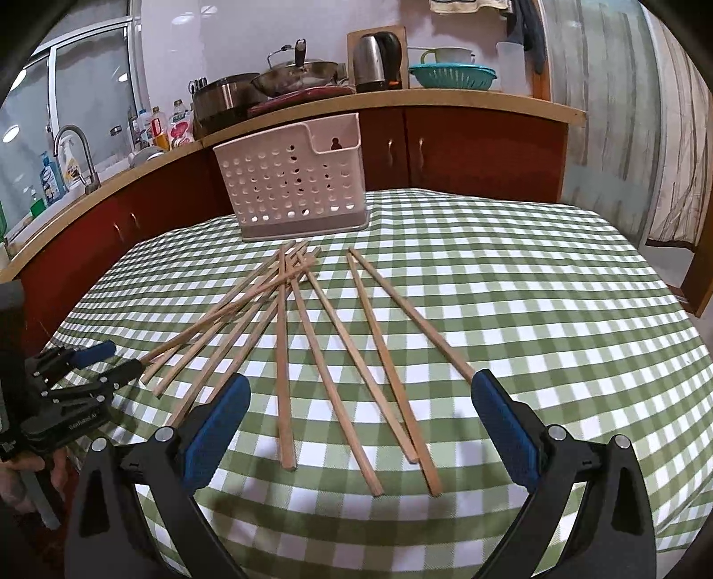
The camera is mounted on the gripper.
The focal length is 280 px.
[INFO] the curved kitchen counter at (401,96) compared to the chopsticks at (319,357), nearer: chopsticks
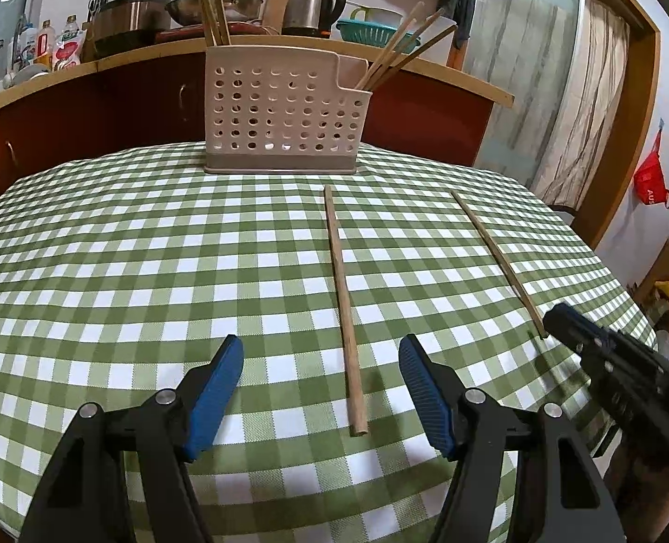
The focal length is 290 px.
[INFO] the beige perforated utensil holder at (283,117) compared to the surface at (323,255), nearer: surface at (323,255)
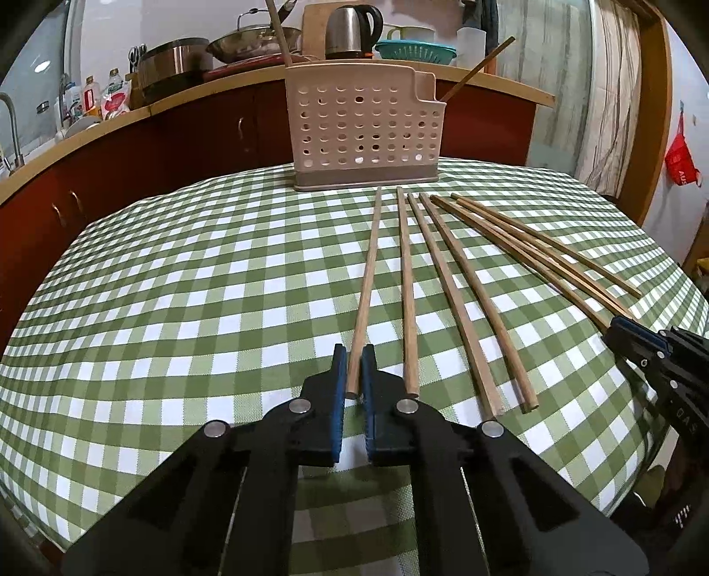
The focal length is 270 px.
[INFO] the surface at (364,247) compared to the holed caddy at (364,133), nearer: surface at (364,247)
